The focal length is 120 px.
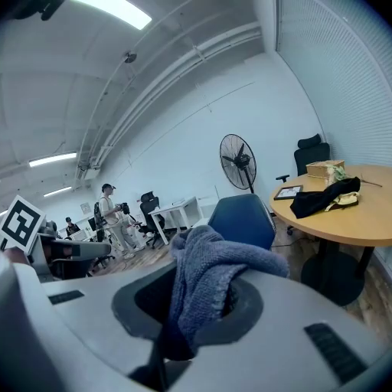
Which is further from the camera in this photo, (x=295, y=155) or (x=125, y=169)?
(x=125, y=169)

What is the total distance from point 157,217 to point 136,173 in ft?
4.691

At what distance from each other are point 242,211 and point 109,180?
187.55 inches

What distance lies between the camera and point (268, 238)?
0.557 meters

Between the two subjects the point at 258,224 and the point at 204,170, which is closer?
the point at 258,224

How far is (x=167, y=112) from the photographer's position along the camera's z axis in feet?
6.628

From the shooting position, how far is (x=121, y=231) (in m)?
2.278

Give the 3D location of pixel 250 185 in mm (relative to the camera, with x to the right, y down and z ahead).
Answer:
(760, -158, 1546)

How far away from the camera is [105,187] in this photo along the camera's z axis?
212.8 centimetres

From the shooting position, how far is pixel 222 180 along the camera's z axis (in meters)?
1.974

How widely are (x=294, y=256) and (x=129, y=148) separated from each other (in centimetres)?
381.9

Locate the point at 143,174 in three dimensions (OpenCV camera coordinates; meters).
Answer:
(-1.334, -0.543, 2.761)

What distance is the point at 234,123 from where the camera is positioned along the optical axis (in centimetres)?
160.4

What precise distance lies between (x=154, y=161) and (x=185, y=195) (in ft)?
3.524

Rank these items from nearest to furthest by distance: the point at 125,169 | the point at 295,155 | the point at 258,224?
the point at 258,224, the point at 295,155, the point at 125,169

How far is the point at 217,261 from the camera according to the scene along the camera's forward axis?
0.075 metres

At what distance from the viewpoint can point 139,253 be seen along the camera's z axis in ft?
7.010
